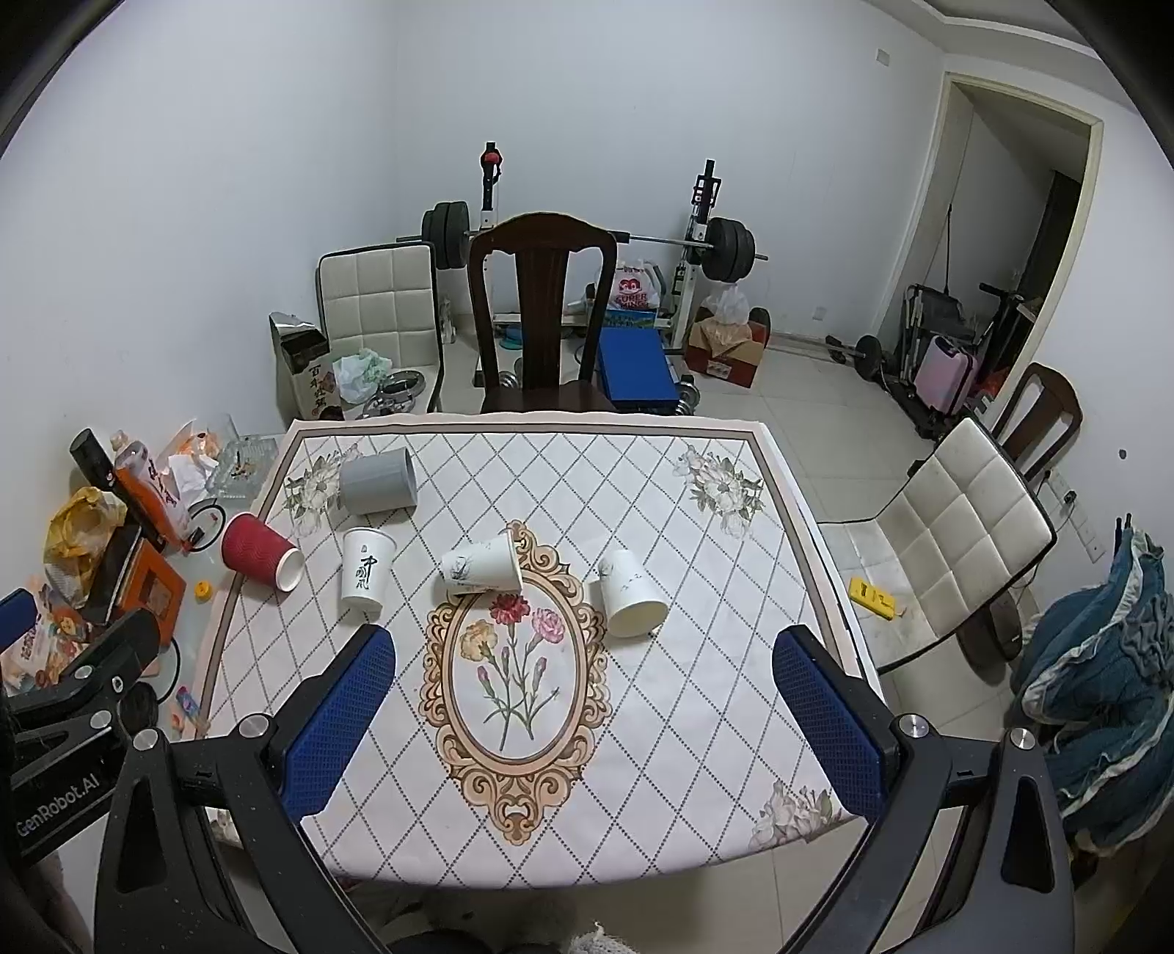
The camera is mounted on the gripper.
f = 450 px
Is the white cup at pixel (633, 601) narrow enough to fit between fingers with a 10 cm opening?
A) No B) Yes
B
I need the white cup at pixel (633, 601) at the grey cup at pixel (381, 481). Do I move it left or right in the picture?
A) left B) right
A
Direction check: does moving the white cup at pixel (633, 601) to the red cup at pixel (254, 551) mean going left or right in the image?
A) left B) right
A
